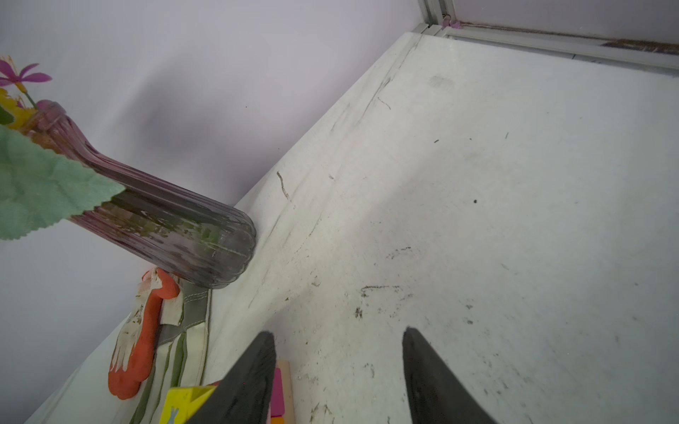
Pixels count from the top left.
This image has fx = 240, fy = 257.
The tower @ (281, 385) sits 188 millimeters from the camera.
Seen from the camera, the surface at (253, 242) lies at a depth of 311 millimeters.
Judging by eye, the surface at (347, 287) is 212 millimeters from the camera.
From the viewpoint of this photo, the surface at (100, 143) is 312 millimeters away.
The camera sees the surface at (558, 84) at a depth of 190 millimeters.
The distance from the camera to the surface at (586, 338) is 121 millimeters.
